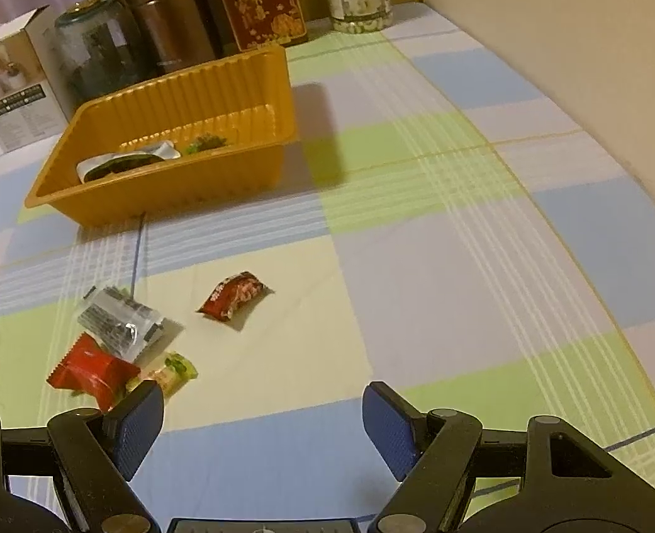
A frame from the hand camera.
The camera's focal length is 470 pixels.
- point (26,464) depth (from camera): 0.072 m.
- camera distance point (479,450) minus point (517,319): -0.217 m.
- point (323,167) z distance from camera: 0.443 m.
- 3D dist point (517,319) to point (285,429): 0.170 m.
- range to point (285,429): 0.274 m.
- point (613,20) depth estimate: 0.324 m.
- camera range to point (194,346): 0.327 m.
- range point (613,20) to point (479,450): 0.420 m.
